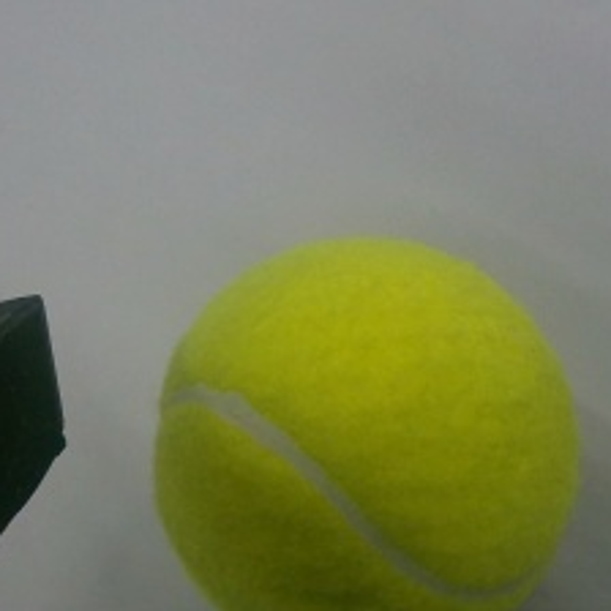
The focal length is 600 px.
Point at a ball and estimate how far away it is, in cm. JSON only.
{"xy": [369, 443], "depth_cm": 6.9}
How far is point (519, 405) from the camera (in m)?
0.07
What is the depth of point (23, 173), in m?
0.18
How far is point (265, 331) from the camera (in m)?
0.08
